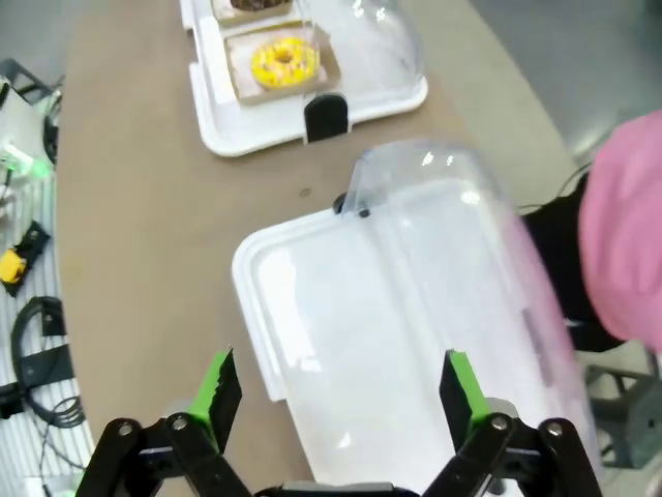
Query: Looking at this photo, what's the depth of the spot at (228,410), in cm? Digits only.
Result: 12.0
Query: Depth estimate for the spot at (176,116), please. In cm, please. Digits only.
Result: 47.4
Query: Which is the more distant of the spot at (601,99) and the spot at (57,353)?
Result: spot at (601,99)
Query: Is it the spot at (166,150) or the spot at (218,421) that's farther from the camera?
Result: spot at (166,150)
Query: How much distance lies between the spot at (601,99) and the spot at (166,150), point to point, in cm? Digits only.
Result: 224.3
